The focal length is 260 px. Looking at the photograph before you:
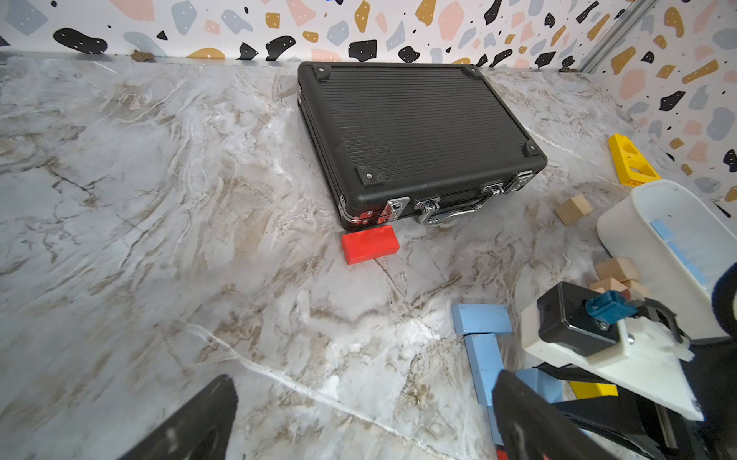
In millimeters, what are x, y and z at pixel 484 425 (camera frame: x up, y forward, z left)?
(-166, 245, -114)

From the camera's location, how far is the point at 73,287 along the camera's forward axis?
0.715 ft

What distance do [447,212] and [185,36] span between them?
0.433 meters

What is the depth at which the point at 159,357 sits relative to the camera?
0.210 meters

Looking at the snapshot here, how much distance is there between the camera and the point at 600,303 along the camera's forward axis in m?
0.142

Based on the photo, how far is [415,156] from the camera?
29.4 cm

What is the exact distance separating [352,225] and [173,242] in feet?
0.581

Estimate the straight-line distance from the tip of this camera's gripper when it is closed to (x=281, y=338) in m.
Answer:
0.165

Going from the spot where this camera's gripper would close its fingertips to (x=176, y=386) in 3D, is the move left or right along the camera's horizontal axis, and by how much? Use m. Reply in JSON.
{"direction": "left", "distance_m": 0.149}

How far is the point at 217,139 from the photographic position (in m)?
0.317

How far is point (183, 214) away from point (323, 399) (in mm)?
220

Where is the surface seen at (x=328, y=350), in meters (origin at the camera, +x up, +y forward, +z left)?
(-0.098, 0.242, 0.034)

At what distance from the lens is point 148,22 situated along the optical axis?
1.118ft

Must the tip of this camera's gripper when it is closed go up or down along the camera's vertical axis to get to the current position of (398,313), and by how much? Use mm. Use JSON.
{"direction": "down", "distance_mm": 23}

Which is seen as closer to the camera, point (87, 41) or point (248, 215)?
point (248, 215)

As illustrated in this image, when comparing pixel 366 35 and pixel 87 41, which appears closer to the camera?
pixel 87 41

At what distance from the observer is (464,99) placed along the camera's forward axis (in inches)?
14.64

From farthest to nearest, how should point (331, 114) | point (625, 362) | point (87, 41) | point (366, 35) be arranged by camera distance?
point (366, 35)
point (87, 41)
point (331, 114)
point (625, 362)

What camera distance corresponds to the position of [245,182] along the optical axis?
300 millimetres

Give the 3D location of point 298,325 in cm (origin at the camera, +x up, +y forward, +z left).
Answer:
(-7.7, 24.6, 6.2)

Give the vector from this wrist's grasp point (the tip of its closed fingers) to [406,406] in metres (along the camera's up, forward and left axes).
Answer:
(-0.093, 0.141, -0.038)

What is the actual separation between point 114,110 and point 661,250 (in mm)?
687

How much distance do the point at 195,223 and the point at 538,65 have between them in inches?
33.11

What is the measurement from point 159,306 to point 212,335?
0.171 ft

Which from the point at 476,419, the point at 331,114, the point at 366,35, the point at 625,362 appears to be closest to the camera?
the point at 625,362

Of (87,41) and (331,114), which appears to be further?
(87,41)

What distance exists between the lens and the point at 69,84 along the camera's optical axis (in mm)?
304
